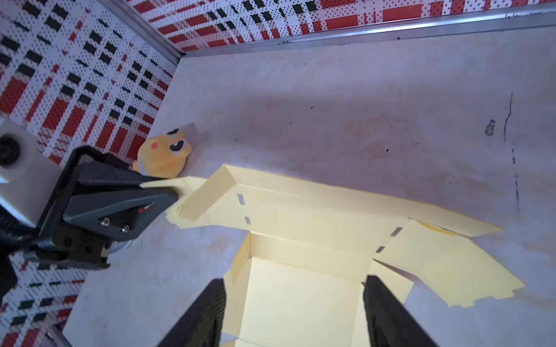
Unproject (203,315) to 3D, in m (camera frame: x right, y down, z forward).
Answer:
(-0.023, 0.042, 0.077)

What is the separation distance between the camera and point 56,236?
7.59 inches

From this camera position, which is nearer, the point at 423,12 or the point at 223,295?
the point at 223,295

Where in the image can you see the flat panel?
[314, 211]

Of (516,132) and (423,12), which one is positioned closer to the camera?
(516,132)

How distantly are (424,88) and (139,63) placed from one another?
0.719m

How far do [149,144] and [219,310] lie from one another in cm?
47.3

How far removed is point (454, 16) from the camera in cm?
35.5

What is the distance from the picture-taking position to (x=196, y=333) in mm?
72

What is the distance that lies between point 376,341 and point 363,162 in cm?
29.3

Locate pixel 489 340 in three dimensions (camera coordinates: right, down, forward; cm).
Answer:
(22.4, 16.5, 23.6)

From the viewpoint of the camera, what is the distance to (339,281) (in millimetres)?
303

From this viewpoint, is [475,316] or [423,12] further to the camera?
[423,12]

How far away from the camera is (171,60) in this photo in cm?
71.4

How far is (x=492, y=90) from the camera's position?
0.954 feet

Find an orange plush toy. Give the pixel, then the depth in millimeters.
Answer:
(164, 154), 478 millimeters

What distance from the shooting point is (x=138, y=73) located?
2.186 feet

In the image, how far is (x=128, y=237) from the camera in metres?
0.235

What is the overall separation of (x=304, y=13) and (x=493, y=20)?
328 millimetres
